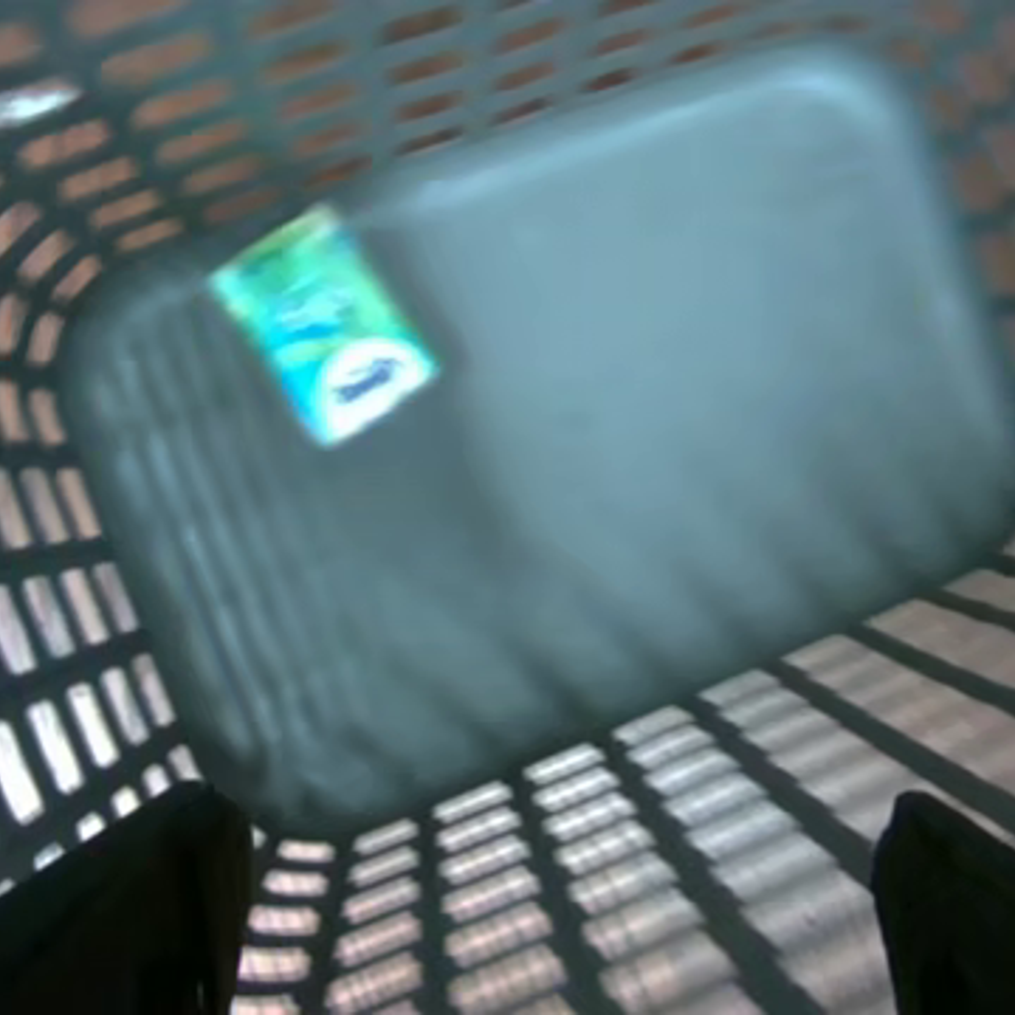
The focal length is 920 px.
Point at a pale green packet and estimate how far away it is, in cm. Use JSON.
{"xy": [300, 291], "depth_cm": 32.5}
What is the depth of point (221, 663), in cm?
34.8
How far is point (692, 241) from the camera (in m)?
0.373
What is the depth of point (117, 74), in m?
0.239
